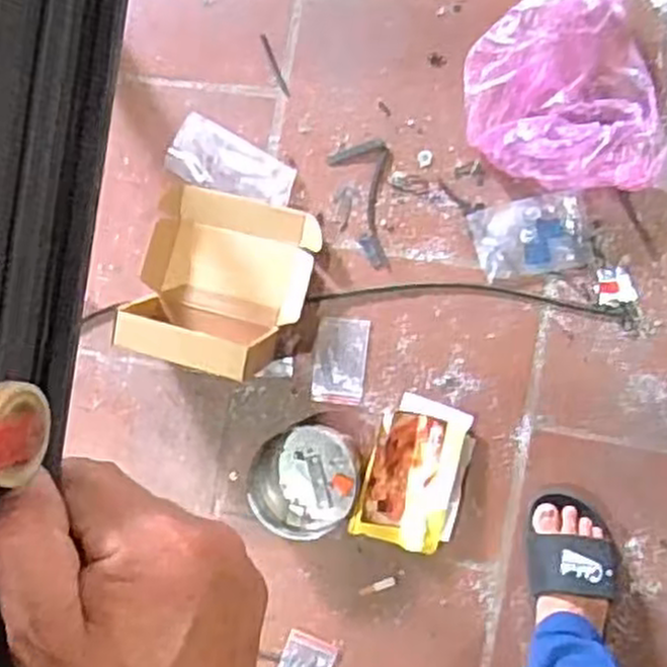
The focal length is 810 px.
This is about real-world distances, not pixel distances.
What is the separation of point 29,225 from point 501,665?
39.00 inches

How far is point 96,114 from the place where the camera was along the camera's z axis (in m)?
0.27

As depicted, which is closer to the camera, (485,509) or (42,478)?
(42,478)

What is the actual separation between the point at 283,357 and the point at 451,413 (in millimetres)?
245

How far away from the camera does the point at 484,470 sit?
3.545ft

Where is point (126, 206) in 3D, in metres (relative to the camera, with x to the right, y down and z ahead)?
(-0.300, -0.182, 1.183)

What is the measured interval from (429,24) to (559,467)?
619 millimetres

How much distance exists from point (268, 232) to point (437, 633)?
1.956 ft

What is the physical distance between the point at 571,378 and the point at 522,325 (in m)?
0.09

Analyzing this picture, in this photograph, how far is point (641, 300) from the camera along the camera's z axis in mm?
1049

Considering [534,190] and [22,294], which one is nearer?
[22,294]

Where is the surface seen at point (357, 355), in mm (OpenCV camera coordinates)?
(34, 31, 1115)

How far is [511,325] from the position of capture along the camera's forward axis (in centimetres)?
108.2

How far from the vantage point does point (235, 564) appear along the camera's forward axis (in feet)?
0.88

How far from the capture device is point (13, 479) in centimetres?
25.3

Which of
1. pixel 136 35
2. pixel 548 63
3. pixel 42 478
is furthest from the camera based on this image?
pixel 136 35

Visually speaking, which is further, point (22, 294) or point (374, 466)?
point (374, 466)

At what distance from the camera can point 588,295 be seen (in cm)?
105.8

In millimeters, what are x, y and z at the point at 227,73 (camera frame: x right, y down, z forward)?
(-149, -365, 1152)

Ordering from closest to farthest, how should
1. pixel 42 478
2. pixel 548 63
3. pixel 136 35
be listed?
pixel 42 478, pixel 548 63, pixel 136 35

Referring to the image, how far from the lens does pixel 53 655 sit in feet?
0.77

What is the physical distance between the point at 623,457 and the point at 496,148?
0.44m

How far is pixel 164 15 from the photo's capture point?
1.16m
